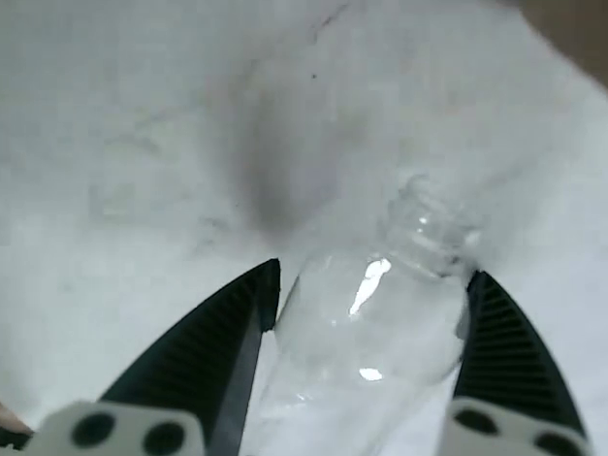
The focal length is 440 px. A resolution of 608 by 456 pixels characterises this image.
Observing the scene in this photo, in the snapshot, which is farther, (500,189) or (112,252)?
(112,252)

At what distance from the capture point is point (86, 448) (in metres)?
0.069

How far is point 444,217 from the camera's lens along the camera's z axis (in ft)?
0.425

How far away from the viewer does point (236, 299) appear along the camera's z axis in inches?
4.62

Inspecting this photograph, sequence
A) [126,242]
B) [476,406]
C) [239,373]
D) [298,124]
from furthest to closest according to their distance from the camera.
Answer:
[126,242]
[298,124]
[239,373]
[476,406]

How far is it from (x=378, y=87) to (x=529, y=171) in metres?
0.048

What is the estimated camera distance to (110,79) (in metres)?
0.123

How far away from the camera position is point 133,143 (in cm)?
13.3

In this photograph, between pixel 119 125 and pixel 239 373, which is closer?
pixel 239 373

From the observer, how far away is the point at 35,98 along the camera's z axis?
13.0cm

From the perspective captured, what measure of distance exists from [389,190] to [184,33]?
7.0 cm

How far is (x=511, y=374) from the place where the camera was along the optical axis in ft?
0.293

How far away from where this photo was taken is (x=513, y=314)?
0.108m

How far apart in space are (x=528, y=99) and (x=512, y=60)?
11mm

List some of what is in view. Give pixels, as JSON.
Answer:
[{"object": "clear bottle", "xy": [378, 318]}, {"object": "box", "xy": [582, 37]}]

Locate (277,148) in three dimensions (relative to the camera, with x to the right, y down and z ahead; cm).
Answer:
(-0.8, -2.3, 12.7)

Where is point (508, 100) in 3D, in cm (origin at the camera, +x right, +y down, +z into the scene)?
(5.2, -3.2, 11.0)

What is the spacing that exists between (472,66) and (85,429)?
0.111 metres
